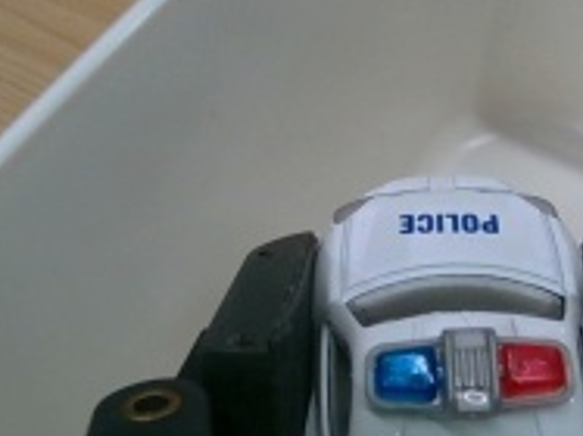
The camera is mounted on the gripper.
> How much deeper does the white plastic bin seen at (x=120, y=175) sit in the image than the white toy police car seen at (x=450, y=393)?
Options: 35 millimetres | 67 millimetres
35 millimetres
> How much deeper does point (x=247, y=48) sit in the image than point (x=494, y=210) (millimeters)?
26 millimetres
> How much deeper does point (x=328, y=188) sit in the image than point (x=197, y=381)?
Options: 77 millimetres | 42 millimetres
77 millimetres
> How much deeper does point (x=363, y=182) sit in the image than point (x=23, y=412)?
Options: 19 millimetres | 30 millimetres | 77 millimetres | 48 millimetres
48 millimetres
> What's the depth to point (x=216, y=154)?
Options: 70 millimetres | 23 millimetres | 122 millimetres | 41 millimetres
122 millimetres
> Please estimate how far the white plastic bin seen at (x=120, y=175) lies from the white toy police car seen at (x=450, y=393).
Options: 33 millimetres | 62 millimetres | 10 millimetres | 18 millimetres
62 millimetres
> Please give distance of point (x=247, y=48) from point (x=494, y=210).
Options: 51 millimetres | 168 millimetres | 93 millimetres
51 millimetres
